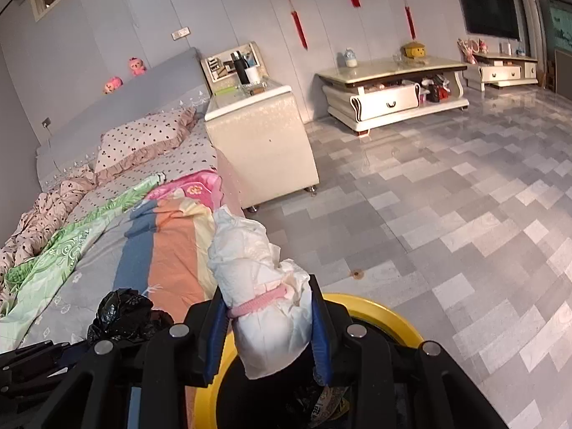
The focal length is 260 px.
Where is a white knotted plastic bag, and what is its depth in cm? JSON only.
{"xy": [272, 332], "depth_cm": 9.2}
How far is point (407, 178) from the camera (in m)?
1.275
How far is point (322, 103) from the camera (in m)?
2.272
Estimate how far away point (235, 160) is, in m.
1.260
